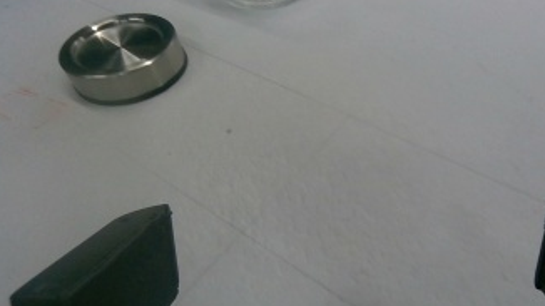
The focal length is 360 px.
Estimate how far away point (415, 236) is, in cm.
16.3
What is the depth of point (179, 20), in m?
0.28
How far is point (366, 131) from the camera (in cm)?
20.2
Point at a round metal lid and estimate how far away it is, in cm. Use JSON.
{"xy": [124, 57], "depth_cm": 22.0}
